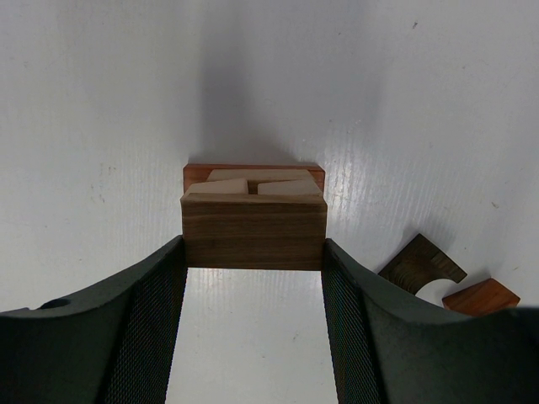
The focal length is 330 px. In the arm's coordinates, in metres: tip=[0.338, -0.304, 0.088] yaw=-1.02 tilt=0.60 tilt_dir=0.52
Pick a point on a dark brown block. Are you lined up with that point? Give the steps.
Dark brown block: at (253, 240)
Where the gripper would land if lowered vertically: (255, 243)
Error right in the image ≈ 0.000 m
Error up in the image ≈ 0.006 m
Image right, in the arm's axes = (cos(yaw), sin(yaw)) = (cos(-1.02), sin(-1.02)) = (0.523, -0.852)
Image up, in the arm's axes = (-sin(yaw), cos(yaw)) = (0.852, 0.523)
Move = error right × image right + error up × image up = 0.000 × (0.523, -0.852) + 0.006 × (0.852, 0.523) = (0.005, 0.003) m
New position = tip + move = (0.338, -0.304) + (0.005, 0.003) = (0.343, -0.301) m
Distance to move = √(0.005² + 0.003²) = 0.006 m
Lined up (within 0.02 m)? 0.006 < 0.02, so yes
